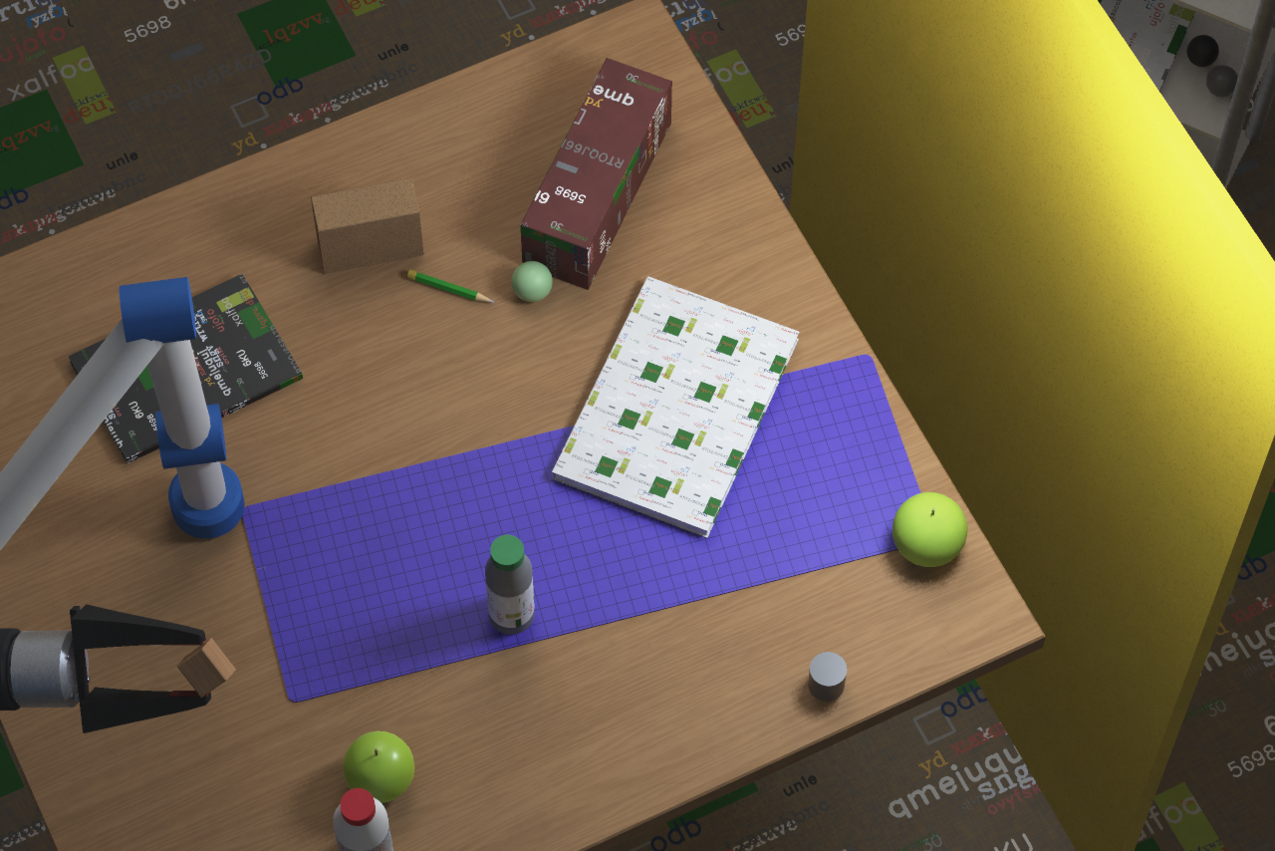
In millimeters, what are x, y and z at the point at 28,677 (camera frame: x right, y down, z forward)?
(-506, 209, 2783)

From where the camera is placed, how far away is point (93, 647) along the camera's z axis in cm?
278.4

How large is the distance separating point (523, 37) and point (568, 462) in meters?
1.456

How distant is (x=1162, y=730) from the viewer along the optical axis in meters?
3.499

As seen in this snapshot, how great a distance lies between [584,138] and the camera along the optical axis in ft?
10.694

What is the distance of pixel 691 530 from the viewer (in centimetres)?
314.4

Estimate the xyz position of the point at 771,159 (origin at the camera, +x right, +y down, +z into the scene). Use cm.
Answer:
(17.6, -35.0, 441.4)

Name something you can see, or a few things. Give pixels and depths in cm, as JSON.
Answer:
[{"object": "bottle", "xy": [362, 823], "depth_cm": 288.7}]

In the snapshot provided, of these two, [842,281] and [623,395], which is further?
[842,281]

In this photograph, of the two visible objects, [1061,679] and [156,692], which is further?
[1061,679]

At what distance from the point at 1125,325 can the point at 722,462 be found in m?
0.398

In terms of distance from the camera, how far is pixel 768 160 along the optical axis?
441.3cm

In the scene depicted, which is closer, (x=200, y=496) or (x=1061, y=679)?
(x=200, y=496)

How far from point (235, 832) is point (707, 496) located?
1.767 ft

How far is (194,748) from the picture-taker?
3.042 meters

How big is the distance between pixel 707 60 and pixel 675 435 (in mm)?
1405

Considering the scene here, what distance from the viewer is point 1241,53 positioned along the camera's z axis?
13.801 ft

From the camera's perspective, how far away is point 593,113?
3273mm
